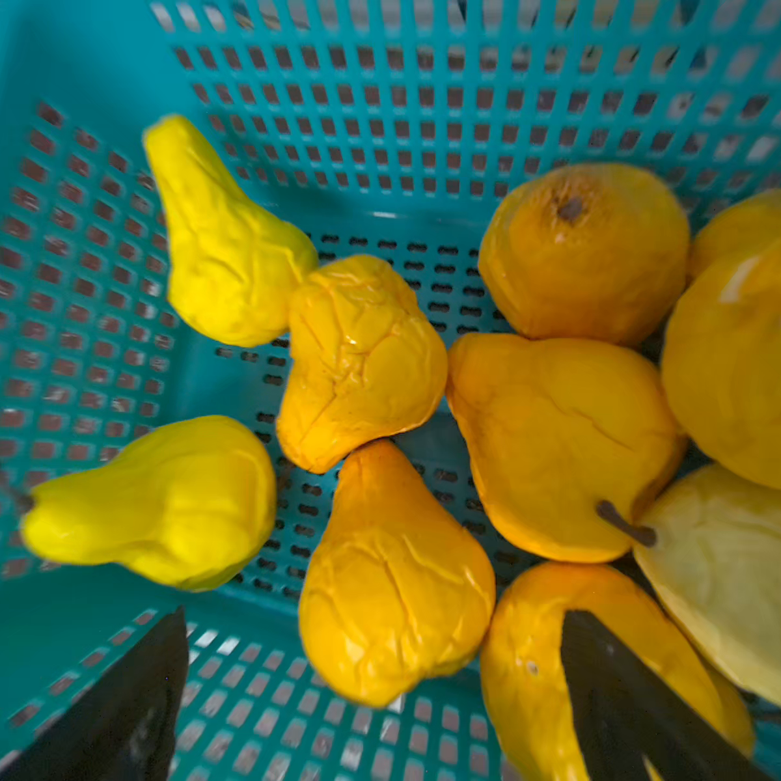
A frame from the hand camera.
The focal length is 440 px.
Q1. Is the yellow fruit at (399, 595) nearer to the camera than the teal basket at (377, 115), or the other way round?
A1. the yellow fruit

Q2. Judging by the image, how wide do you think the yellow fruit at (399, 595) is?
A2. Around 63 millimeters across.

